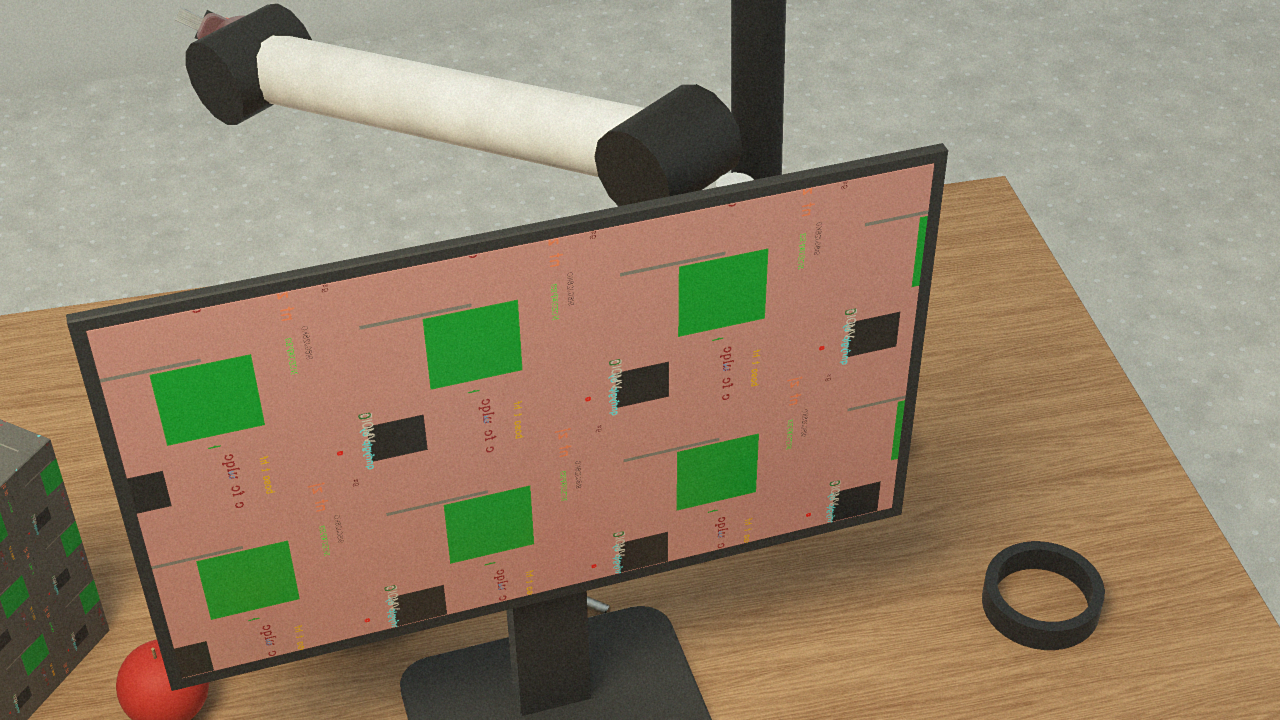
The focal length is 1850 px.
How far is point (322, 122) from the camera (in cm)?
344.0
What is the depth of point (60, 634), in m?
1.42
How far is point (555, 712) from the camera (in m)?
1.41
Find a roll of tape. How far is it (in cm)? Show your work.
Position in the image: (1035, 628)
Edge pixels: (984, 581), (1100, 610)
Size in the image = sqrt((1100 - 984)^2 + (610 - 581)^2) = 120 px
Real size ≈ 9.3 cm
Distance = focal length * real size / size in the image = 1850 * 9.3 / 120 = 143.4 cm
